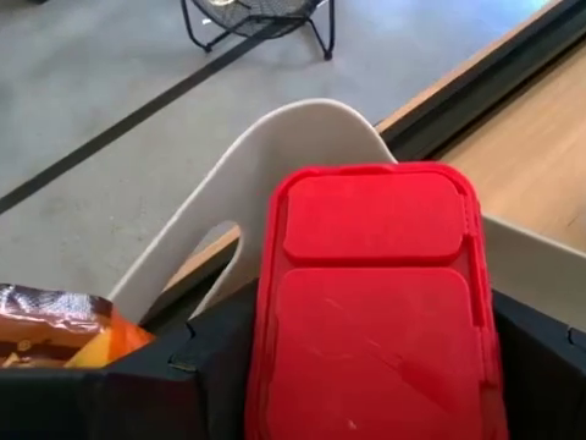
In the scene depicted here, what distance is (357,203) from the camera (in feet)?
0.275

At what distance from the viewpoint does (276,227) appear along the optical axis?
0.088m

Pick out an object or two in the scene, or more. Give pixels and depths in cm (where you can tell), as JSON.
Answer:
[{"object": "white bin", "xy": [298, 135], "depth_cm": 11.0}, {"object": "orange-brown packet", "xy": [17, 330]}, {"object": "red-lidded container", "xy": [369, 300], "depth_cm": 7.4}]

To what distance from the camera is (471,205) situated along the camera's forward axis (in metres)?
0.080

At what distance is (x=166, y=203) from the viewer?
127.9cm

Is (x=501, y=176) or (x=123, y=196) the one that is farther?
(x=123, y=196)

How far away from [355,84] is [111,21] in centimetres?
120.8

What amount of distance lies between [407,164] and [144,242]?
1233mm

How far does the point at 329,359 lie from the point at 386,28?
1628 millimetres

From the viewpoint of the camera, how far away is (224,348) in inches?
2.70

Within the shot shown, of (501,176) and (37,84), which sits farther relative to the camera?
(37,84)

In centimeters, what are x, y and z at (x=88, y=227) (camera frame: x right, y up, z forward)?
(-64.3, -2.6, 130.1)

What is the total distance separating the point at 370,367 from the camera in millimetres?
69

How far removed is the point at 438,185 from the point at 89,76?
6.231 feet

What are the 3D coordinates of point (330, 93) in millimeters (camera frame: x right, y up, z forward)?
(132, 438, 1366)

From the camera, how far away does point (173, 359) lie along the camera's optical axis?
6.3cm

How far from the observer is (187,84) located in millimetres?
1534

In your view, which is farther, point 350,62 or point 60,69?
point 60,69
